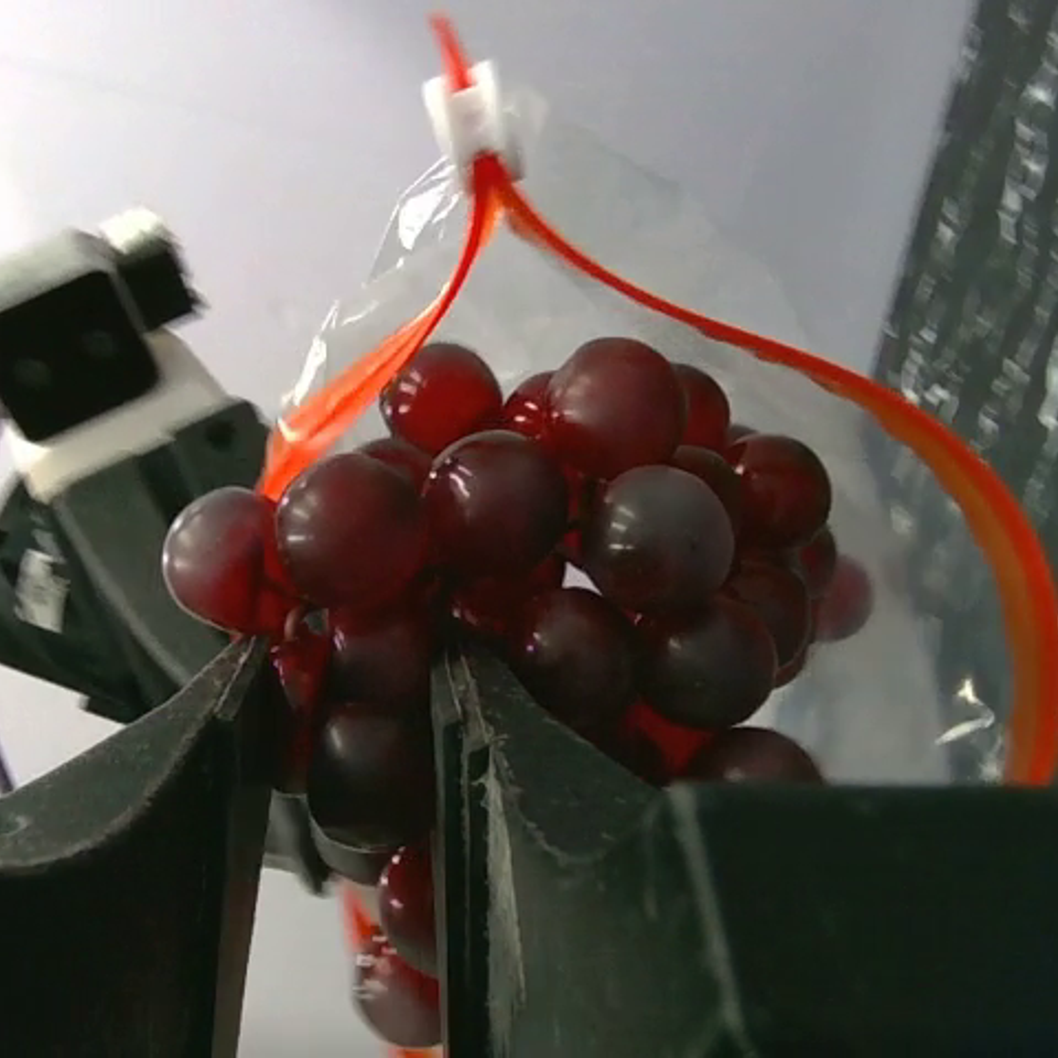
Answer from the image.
The red fruit at pixel (616, 397): how wide in m? Tell me briefly.
Answer: I'd estimate 0.02 meters.
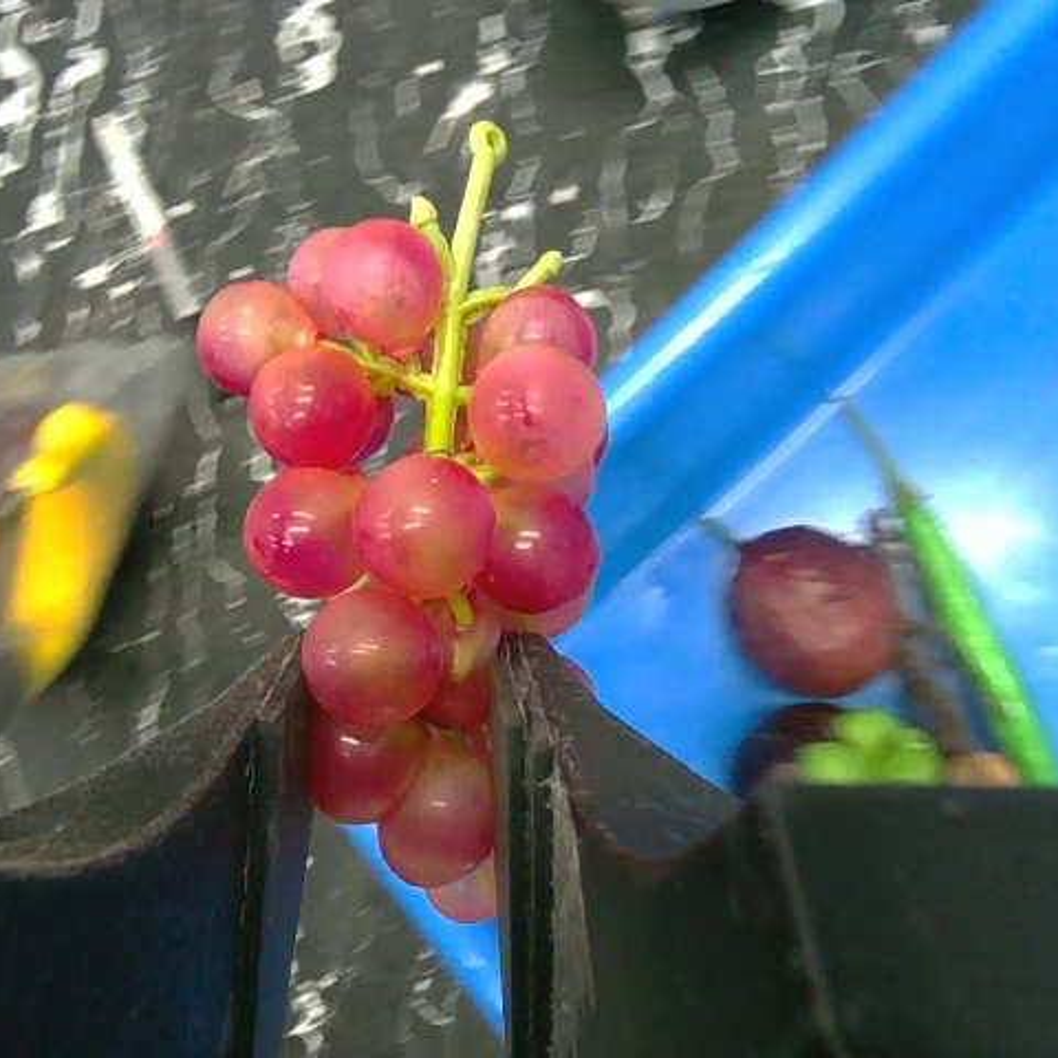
The dark round fruit at pixel (812, 594): how wide in m? Tell me briefly.
Answer: I'd estimate 0.05 meters.
